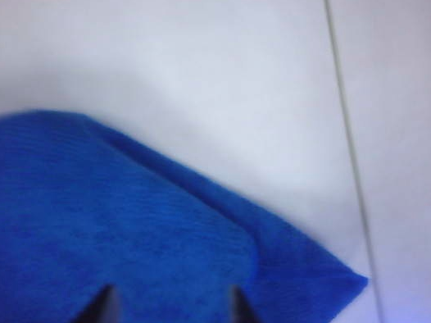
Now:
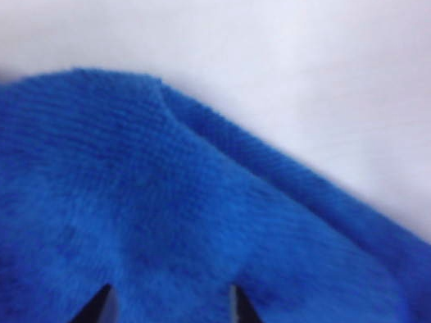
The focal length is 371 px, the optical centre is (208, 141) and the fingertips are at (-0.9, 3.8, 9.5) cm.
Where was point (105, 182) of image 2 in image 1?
[50, 177]
